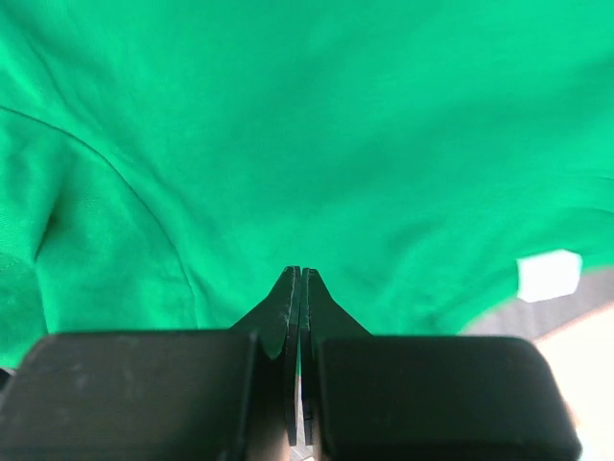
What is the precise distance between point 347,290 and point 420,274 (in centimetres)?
4.6

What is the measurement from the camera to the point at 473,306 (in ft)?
0.820

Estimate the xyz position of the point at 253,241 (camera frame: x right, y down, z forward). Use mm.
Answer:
(-28, 6, 193)

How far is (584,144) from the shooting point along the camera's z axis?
0.680 feet

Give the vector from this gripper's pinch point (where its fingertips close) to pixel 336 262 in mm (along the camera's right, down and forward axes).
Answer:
(18, 0, 60)

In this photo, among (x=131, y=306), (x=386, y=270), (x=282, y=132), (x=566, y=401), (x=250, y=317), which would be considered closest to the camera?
(x=250, y=317)

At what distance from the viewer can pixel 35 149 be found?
0.479 feet

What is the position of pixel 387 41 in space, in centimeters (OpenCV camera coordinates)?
(3.4, -8.2, 16.3)

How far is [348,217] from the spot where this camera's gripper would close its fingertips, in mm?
60

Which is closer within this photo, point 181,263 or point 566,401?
point 181,263

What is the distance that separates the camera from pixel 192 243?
18.5cm

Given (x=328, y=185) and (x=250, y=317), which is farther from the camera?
(x=328, y=185)

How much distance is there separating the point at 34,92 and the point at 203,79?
0.063 meters

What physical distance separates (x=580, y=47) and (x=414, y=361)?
0.218 metres

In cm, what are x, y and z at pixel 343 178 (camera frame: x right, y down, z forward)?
(1.8, -2.6, 18.8)

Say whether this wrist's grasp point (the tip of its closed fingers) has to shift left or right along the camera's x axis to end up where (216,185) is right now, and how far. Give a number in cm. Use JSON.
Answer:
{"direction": "left", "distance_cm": 4.0}

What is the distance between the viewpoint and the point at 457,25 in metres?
0.165

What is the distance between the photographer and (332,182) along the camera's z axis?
0.188 metres

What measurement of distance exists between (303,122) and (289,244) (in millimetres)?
63

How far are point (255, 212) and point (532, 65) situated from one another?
0.153m

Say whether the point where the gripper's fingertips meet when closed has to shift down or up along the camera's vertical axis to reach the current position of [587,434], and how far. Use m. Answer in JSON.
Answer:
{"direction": "down", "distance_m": 0.168}

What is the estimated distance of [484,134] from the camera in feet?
0.630

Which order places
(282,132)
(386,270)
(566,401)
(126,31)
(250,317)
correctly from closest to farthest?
(250,317)
(126,31)
(282,132)
(386,270)
(566,401)

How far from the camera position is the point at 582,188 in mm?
221

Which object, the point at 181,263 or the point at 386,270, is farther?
the point at 386,270

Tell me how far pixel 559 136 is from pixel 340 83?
0.128 m

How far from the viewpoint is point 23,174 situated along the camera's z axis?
145mm
